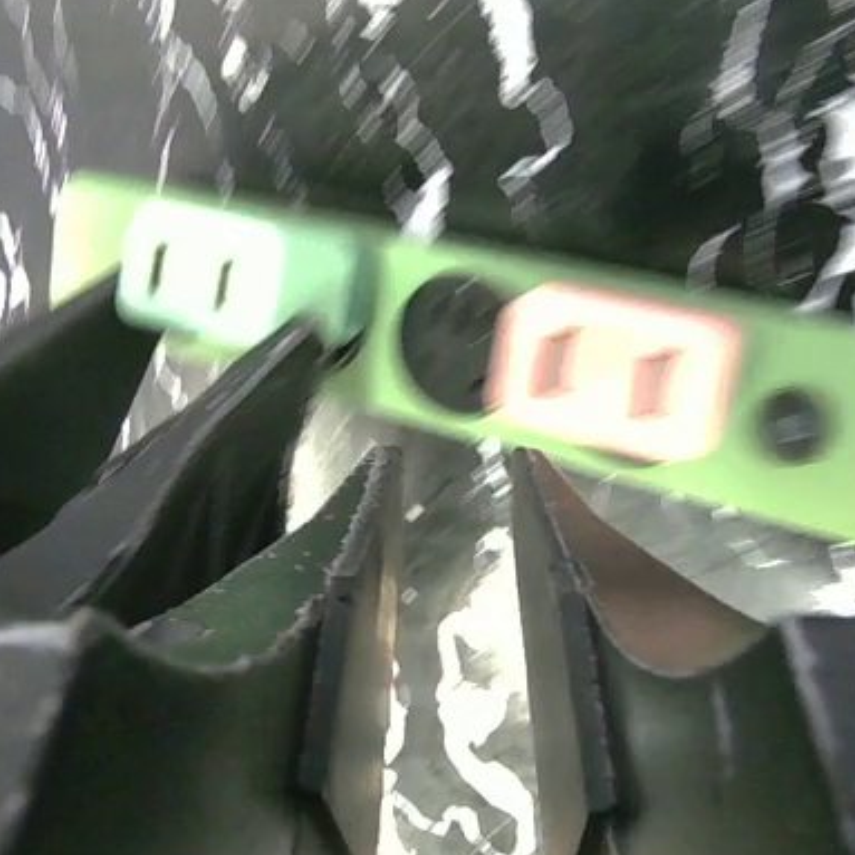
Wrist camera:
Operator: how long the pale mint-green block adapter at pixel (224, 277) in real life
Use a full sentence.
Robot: Taking its longest dimension, the pale mint-green block adapter at pixel (224, 277) measures about 58mm.
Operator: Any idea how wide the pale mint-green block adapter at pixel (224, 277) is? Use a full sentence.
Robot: Measured across, the pale mint-green block adapter at pixel (224, 277) comes to 28mm.
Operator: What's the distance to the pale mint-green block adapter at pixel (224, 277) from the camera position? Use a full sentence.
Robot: The estimated depth of the pale mint-green block adapter at pixel (224, 277) from the camera is 183mm.
